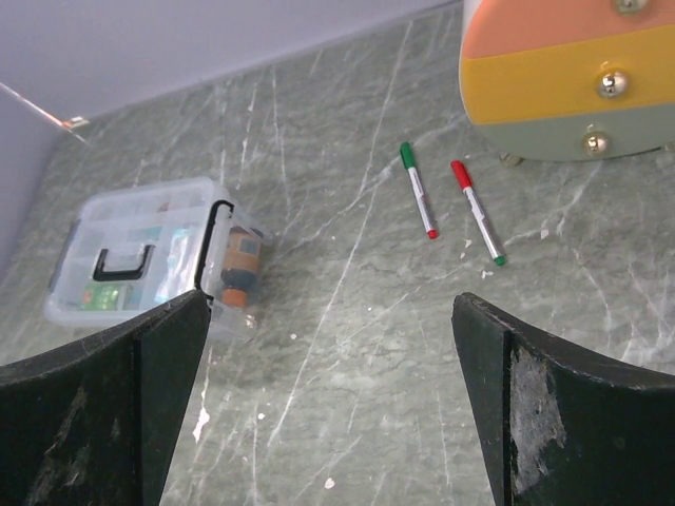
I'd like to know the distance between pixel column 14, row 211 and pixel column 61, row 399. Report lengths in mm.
It comes to 968 mm.
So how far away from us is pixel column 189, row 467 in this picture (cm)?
Roughly 47.2 cm from the viewpoint.
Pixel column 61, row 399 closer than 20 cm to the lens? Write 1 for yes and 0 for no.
1
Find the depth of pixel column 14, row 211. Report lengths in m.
Estimated at 0.816 m.
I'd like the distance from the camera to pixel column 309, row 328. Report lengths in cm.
Roughly 48.7 cm from the viewpoint.
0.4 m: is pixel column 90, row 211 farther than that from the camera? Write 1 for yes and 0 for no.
1
